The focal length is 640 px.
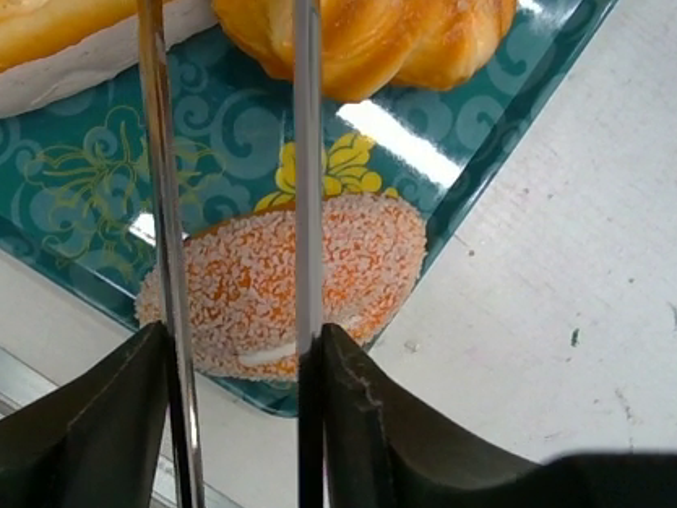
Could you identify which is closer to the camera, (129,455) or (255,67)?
(129,455)

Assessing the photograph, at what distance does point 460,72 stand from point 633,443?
195 mm

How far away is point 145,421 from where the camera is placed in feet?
0.356

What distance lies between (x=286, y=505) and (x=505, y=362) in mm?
119

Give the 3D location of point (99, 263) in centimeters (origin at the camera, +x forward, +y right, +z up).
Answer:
(26.0, -10.1, -0.4)

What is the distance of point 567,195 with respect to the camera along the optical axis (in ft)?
0.933

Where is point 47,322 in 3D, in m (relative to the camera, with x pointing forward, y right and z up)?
(0.264, -0.127, -0.030)

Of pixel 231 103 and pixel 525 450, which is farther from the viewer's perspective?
pixel 525 450

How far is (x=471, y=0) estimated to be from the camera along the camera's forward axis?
21.6cm

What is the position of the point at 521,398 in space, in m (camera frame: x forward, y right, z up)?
(0.296, 0.082, -0.066)

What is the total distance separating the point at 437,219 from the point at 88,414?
20.1 centimetres

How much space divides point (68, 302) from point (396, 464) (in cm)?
22.8

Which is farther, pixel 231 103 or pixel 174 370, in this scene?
pixel 231 103

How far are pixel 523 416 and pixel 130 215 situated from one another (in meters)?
0.197

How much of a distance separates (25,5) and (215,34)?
75 mm

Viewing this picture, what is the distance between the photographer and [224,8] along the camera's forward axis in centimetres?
18.7

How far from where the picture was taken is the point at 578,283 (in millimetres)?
291

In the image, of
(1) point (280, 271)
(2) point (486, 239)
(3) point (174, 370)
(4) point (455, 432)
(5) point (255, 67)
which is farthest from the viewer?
(2) point (486, 239)

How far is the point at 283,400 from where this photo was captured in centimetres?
26.7

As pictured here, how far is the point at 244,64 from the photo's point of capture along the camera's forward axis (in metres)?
0.255

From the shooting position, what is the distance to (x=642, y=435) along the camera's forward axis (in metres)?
0.306

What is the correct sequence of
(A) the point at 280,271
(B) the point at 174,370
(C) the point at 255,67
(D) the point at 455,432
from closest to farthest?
(D) the point at 455,432 → (B) the point at 174,370 → (A) the point at 280,271 → (C) the point at 255,67

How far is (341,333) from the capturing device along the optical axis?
139 mm
